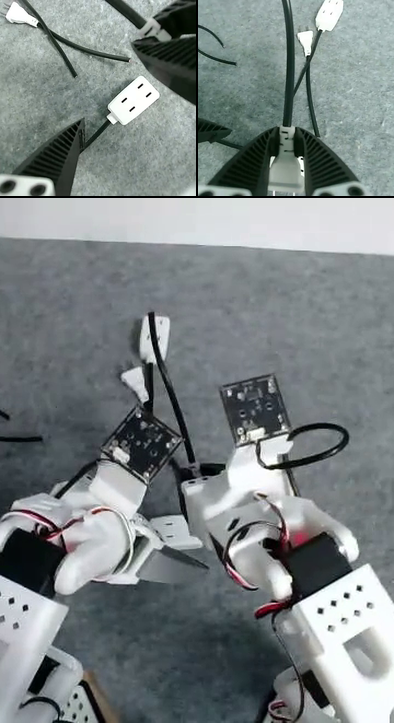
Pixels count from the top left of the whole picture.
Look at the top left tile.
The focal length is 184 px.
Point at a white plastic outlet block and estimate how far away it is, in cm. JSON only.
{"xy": [133, 100], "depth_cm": 18.4}
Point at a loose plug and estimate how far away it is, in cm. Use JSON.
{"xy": [16, 12], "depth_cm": 22.6}
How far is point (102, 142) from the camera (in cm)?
20.2
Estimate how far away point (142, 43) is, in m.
0.085
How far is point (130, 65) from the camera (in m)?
0.208
